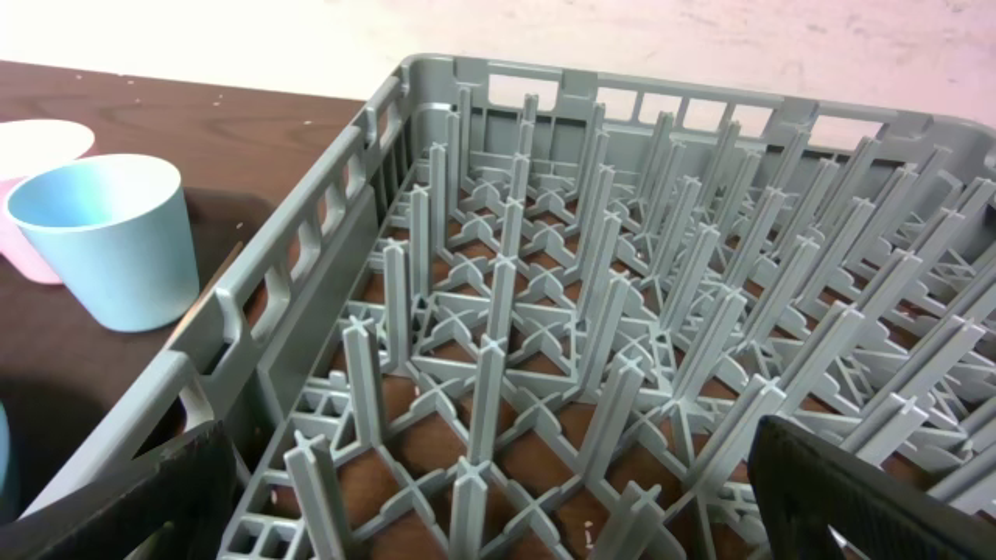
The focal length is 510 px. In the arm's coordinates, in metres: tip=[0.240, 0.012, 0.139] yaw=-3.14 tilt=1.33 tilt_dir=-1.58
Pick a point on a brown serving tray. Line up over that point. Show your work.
Brown serving tray: at (70, 363)
Spot straight below the gripper: below the image
Error right in the image ≈ -0.226 m
Error up in the image ≈ 0.132 m
Image right, in the arm's axes = (cos(yaw), sin(yaw)) = (cos(-3.14), sin(-3.14)) = (-1.000, -0.002)
Image up, in the arm's axes = (-sin(yaw), cos(yaw)) = (0.002, -1.000)
Move = error right * image right + error up * image up = -0.226 * (-1.000, -0.002) + 0.132 * (0.002, -1.000) = (0.226, -0.132) m
Goal = tip + move = (0.240, 0.012) + (0.226, -0.132) = (0.466, -0.120) m
Length of the move = sqrt(0.226^2 + (-0.132)^2) = 0.262 m
Lined up before moving (within 0.02 m)? 0.262 >= 0.02, so no
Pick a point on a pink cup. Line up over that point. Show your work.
Pink cup: at (42, 142)
Spot straight below the gripper: below the image
Error right in the image ≈ -0.280 m
Error up in the image ≈ 0.241 m
Image right, in the arm's axes = (cos(yaw), sin(yaw)) = (cos(-3.14), sin(-3.14)) = (-1.000, -0.002)
Image up, in the arm's axes = (-sin(yaw), cos(yaw)) = (0.002, -1.000)
Move = error right * image right + error up * image up = -0.280 * (-1.000, -0.002) + 0.241 * (0.002, -1.000) = (0.280, -0.240) m
Goal = tip + move = (0.240, 0.012) + (0.280, -0.240) = (0.520, -0.228) m
Length of the move = sqrt(0.280^2 + (-0.240)^2) = 0.369 m
Lined up before moving (within 0.02 m)? 0.369 >= 0.02, so no
